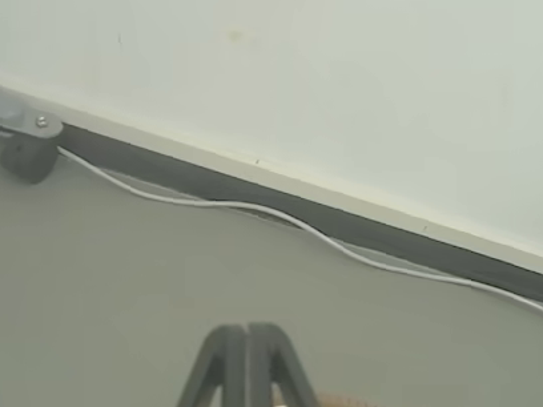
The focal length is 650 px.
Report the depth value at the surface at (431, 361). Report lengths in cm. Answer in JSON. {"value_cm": 71.1}
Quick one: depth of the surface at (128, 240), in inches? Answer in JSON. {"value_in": 29.0}
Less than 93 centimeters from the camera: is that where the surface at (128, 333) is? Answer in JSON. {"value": true}
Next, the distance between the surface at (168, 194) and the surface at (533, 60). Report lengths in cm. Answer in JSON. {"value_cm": 43.2}
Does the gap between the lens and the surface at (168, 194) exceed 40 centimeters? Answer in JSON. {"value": true}
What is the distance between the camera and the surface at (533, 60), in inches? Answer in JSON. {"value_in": 26.3}
